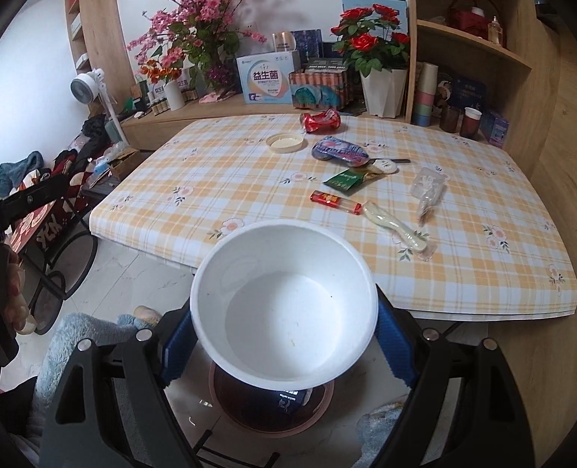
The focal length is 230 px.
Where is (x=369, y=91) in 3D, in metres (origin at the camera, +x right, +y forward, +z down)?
(0.278, 0.642, -0.482)

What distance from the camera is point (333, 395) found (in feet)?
1.855

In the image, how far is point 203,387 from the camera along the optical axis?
608 millimetres

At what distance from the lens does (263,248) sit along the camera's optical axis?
12.5 cm

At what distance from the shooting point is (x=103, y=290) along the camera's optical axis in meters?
0.876

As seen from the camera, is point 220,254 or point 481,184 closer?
point 220,254

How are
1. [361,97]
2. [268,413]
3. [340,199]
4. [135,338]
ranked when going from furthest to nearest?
[361,97] → [268,413] → [340,199] → [135,338]

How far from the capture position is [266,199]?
40.3 cm

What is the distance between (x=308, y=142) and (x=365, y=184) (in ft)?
0.690

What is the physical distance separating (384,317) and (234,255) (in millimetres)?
80

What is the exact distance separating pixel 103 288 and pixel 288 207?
112.3 cm

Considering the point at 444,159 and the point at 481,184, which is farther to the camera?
the point at 444,159

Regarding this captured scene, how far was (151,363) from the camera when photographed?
62mm

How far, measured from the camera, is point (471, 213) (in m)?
0.331

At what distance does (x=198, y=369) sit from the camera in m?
0.651

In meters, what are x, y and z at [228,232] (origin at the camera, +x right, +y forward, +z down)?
(-0.095, 0.359, -0.002)

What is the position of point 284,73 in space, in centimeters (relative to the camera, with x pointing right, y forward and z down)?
(-1.4, 76.4, -64.2)

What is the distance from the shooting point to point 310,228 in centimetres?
12.3

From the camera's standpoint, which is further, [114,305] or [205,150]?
[114,305]

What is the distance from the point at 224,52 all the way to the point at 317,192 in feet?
4.035

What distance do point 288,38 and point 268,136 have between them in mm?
593

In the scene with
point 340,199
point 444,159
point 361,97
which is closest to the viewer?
point 340,199

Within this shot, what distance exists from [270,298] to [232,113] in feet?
3.204
